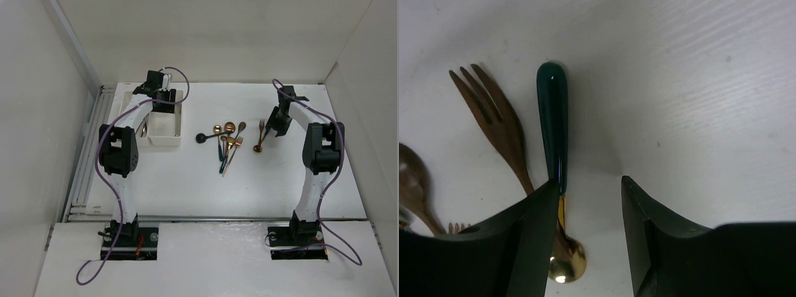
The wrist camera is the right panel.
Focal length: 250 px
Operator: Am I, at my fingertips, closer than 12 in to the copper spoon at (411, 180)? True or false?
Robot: True.
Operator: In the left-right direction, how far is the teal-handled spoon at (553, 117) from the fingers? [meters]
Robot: I'd say 0.020 m to the left.
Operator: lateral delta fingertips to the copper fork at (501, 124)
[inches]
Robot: Approximately 2.1 in to the left.
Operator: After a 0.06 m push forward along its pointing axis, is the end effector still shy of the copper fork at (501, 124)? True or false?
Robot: False.
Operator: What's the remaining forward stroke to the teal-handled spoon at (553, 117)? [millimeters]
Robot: I'd say 19 mm.
